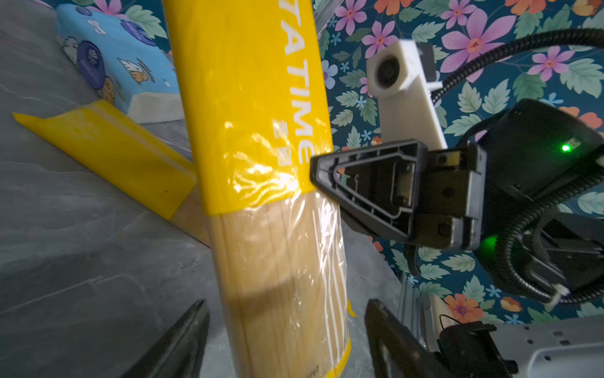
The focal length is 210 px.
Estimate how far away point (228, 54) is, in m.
0.098
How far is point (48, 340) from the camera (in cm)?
14.3
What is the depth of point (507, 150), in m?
0.166
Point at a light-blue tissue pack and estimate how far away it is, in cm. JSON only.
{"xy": [124, 66], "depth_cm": 25.7}
